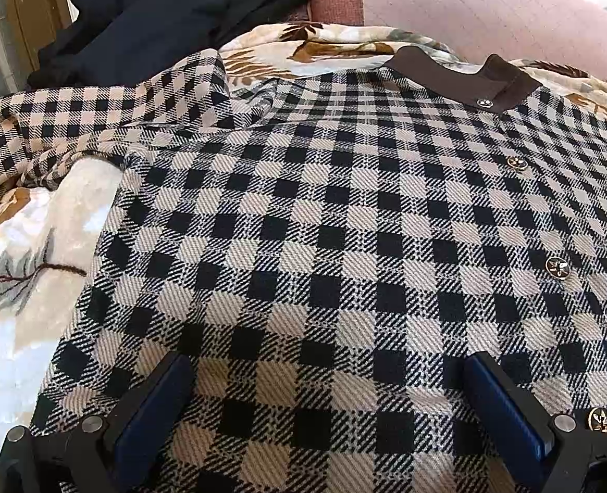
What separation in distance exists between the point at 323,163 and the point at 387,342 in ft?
0.374

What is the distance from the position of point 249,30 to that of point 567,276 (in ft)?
1.708

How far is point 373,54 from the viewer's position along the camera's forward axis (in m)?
0.408

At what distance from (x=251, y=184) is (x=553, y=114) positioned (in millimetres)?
306

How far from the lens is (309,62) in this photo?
0.389 m

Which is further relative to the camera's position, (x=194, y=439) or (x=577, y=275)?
(x=577, y=275)

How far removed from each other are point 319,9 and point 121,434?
2.065ft

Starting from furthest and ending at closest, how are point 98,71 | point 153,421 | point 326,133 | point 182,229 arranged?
point 98,71 > point 326,133 > point 182,229 > point 153,421

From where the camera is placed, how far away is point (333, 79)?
0.956ft

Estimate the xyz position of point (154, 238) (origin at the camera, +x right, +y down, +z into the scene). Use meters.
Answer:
(-0.076, -0.005, 0.151)

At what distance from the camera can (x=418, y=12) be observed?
411mm

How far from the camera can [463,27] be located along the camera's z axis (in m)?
0.404

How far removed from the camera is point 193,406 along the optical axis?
0.097 meters

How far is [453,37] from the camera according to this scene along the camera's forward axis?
419 millimetres

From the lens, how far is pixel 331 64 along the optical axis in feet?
1.209

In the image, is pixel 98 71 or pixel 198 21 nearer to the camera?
pixel 98 71

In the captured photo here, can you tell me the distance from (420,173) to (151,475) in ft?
0.641

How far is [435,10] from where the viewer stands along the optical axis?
401mm

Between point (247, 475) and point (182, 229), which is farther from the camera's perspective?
point (182, 229)

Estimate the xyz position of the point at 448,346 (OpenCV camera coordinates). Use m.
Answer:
(0.053, 0.037, 0.106)

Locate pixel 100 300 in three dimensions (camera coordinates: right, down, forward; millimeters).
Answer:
(-93, 23, 124)

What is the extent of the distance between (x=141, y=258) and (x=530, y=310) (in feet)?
0.589

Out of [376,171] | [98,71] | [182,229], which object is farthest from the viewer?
[98,71]
